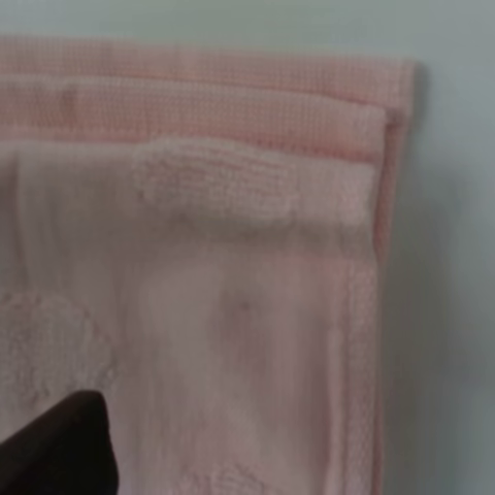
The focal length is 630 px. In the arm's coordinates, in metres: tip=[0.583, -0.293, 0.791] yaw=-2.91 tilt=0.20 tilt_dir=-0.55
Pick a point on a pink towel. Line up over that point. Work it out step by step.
Pink towel: at (191, 272)
Where the gripper would land: (364, 311)
Gap right in the image ≈ -0.051 m
Gap up in the image ≈ 0.007 m
Image right, in the arm's axes = (cos(yaw), sin(yaw)) = (cos(-2.91), sin(-2.91)) = (-0.973, -0.230)
Image up, in the arm's axes = (-sin(yaw), cos(yaw)) = (0.230, -0.973)
Move = gap right * image right + gap up * image up = -0.051 * (-0.973, -0.230) + 0.007 * (0.230, -0.973) = (0.051, 0.005) m
New position = tip + move = (0.583, -0.293) + (0.051, 0.005) = (0.634, -0.288) m
Length of the move = sqrt(0.051^2 + 0.005^2) = 0.051 m
Lined up already (within 0.02 m)? 0.051 >= 0.02, so no
